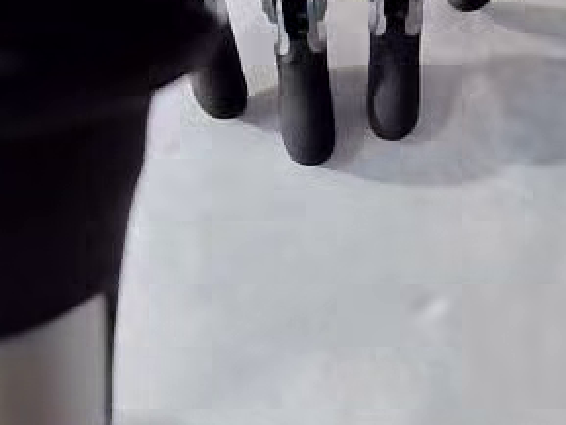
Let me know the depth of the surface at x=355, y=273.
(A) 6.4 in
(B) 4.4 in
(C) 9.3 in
(A) 6.4 in
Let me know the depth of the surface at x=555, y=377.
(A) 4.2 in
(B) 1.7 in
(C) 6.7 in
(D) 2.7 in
(C) 6.7 in
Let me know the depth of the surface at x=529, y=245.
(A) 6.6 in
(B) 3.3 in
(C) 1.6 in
(A) 6.6 in
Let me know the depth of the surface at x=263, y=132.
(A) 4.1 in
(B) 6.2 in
(B) 6.2 in
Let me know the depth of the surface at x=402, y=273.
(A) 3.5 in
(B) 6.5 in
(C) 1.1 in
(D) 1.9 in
(B) 6.5 in
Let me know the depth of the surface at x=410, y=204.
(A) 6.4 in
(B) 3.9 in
(A) 6.4 in
